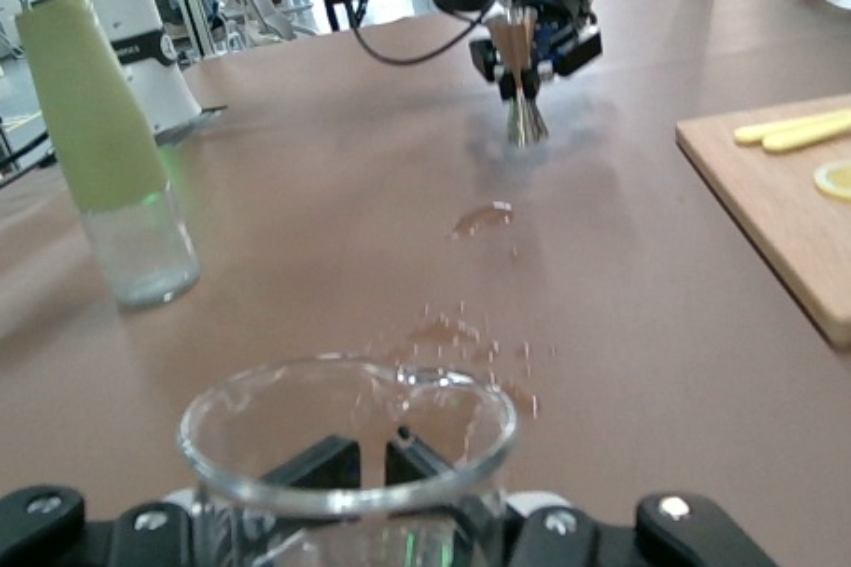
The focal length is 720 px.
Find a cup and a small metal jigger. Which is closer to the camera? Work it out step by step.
Cup: at (346, 510), depth ≈ 10.4 cm
Small metal jigger: at (512, 28), depth ≈ 60.4 cm
Compare the depths: 10.4 < 60.4
Closer to the camera: cup
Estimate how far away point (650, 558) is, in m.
0.102
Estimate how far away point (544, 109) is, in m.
0.833
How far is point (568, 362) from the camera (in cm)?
40.0
